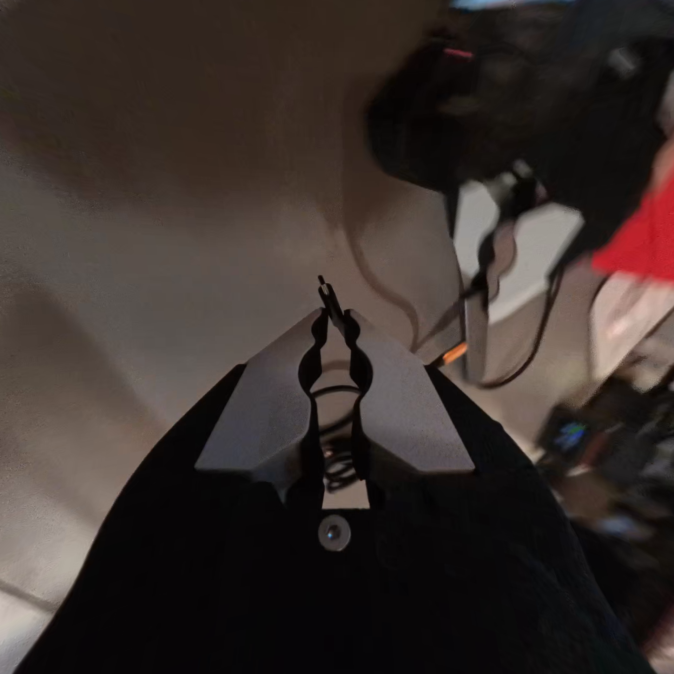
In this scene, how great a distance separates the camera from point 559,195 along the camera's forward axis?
0.13 metres

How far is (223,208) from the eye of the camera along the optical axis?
145 millimetres

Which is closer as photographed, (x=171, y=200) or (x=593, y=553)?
(x=171, y=200)

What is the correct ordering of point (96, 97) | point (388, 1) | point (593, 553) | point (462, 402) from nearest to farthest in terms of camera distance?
1. point (462, 402)
2. point (96, 97)
3. point (388, 1)
4. point (593, 553)

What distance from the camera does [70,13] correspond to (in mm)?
103

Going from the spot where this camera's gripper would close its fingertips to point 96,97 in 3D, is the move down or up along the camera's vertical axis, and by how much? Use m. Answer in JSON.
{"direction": "up", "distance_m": 0.082}

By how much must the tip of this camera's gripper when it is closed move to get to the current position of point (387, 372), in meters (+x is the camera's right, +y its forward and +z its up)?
(0.017, -0.061, -0.025)

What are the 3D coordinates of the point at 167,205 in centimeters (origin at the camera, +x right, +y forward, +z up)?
(-8.1, 13.5, 6.3)

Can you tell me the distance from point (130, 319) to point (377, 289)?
0.486 feet

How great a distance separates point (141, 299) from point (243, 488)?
4.91 inches

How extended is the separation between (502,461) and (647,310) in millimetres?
499

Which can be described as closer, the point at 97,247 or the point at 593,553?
the point at 97,247

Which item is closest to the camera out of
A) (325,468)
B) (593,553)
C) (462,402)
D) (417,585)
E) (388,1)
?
(417,585)

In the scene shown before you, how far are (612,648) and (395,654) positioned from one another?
32 mm

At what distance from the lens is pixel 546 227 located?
0.14 m

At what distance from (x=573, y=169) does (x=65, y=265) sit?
22.4 centimetres

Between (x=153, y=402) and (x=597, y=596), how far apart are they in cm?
18.8

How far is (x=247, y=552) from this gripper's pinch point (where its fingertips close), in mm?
118

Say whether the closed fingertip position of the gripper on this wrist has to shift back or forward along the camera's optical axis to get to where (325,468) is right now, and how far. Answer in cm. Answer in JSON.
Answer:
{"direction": "forward", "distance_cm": 8.3}

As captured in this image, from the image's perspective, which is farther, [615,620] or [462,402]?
[462,402]

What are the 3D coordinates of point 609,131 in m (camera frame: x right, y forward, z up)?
(0.100, 0.104, 0.076)

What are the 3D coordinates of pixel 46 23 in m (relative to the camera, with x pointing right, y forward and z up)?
(-0.104, 0.101, 0.112)

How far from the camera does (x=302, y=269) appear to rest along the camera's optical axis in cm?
17.4

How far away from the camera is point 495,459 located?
6.6cm

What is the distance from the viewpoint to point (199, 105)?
0.13 metres

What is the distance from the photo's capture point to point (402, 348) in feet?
0.34

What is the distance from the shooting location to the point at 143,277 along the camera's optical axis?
0.14m
